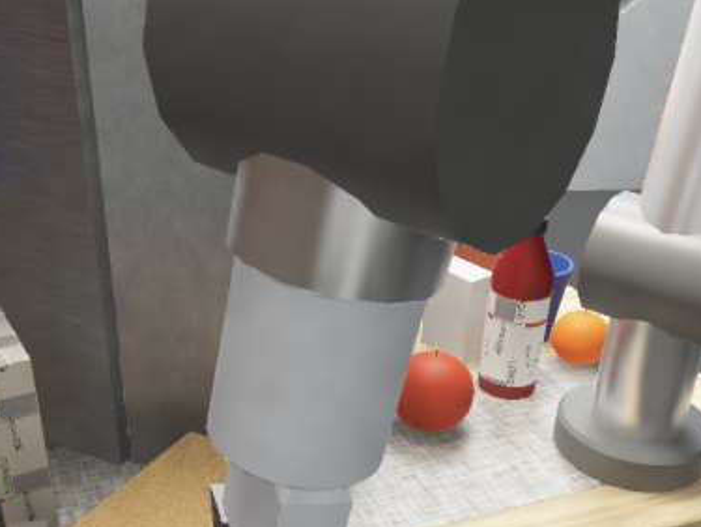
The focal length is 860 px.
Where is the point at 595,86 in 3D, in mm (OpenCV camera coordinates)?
(78, -56, 289)

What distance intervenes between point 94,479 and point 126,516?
0.379ft

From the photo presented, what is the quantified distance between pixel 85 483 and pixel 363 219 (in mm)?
525

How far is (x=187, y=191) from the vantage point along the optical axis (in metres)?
0.645

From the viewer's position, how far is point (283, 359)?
0.939 feet

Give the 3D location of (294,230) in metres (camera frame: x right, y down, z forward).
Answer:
(-0.017, -0.010, 0.269)

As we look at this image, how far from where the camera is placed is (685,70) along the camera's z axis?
2.169 ft

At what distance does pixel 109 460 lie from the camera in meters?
0.719

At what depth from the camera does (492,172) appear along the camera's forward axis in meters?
0.252

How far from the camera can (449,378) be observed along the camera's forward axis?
75.6 centimetres

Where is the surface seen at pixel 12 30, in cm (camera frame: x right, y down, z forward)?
(-22.9, -15.5, 59.9)

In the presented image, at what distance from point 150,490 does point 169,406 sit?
3.78 inches

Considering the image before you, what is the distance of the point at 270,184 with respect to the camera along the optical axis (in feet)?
0.893

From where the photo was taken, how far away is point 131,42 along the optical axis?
59.7 centimetres

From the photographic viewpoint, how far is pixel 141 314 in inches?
26.48
